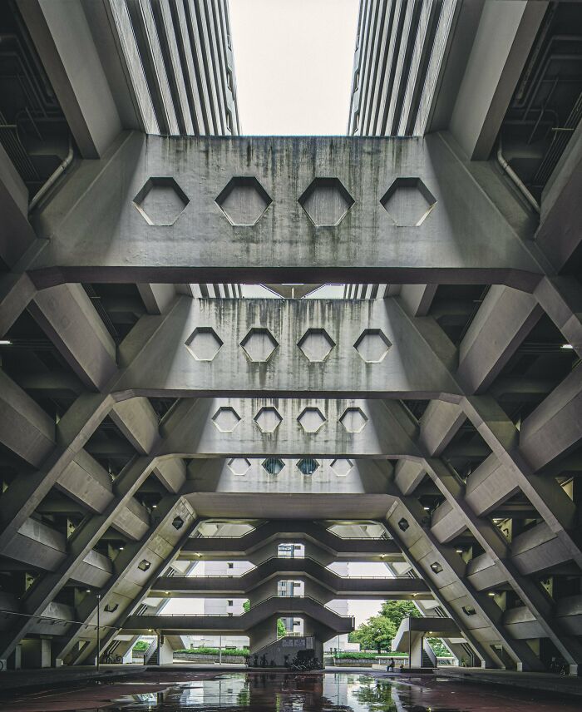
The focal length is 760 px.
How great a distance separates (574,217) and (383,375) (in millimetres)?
10221

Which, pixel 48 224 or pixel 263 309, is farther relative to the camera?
pixel 263 309

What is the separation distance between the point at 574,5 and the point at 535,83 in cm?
187

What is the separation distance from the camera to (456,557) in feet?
128

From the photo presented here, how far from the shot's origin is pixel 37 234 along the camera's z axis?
587 inches

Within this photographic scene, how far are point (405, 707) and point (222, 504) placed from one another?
30.5 metres

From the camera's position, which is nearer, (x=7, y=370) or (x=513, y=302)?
(x=513, y=302)

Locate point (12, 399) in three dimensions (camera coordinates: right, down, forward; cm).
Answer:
(-738, 115, 2012)

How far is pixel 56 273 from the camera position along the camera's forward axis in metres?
15.0

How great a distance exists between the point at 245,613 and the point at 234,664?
18.5 meters

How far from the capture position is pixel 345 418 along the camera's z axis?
30.5 m

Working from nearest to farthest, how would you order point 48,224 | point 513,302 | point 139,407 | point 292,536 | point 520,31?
point 520,31 < point 48,224 < point 513,302 < point 139,407 < point 292,536

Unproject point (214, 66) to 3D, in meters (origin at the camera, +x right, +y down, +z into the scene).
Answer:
(-3.11, -11.83, 31.14)

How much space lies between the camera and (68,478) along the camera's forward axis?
86.1ft

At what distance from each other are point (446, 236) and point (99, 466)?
18.8m

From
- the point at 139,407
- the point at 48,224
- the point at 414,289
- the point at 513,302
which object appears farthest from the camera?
the point at 139,407

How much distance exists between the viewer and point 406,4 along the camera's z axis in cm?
1981

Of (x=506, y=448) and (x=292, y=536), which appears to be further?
(x=292, y=536)

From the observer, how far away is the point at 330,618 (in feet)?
172

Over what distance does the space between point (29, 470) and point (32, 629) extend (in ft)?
30.5

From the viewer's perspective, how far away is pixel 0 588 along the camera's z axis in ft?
101

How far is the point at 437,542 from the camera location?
38.7m

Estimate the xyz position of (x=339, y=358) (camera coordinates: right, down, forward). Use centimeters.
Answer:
(149, 6, 2333)
